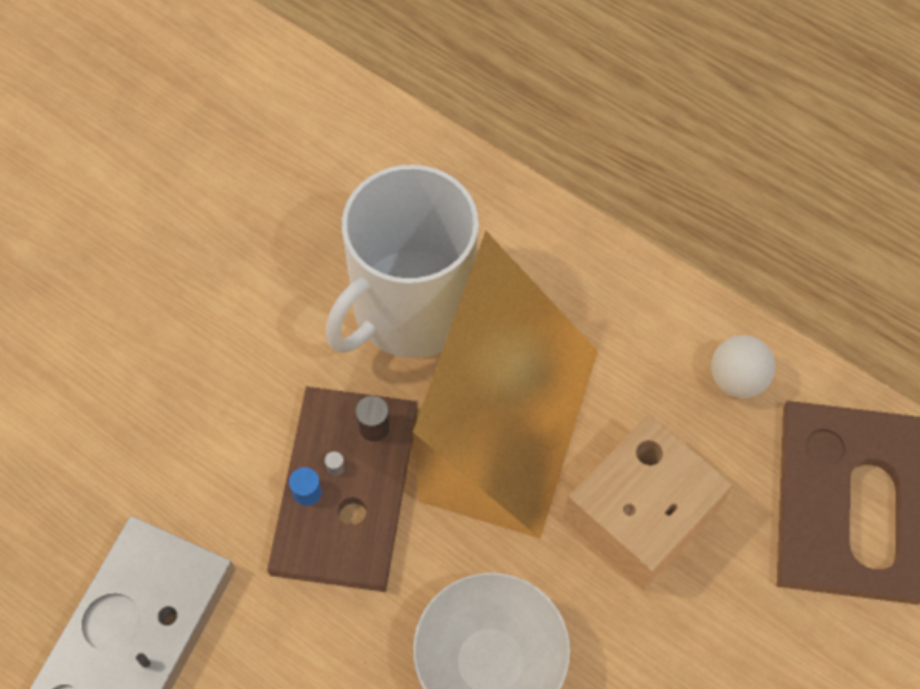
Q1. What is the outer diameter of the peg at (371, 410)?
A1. 0.021m

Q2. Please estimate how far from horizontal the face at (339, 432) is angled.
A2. 0°

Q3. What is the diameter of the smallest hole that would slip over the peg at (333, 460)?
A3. 0.012m

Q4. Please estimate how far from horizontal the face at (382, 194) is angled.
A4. 90°

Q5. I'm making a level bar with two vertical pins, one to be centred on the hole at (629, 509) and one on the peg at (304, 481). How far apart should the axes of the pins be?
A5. 0.208m

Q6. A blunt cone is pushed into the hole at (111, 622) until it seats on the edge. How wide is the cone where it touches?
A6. 0.037m

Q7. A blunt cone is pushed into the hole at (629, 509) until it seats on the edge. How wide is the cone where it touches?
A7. 0.008m

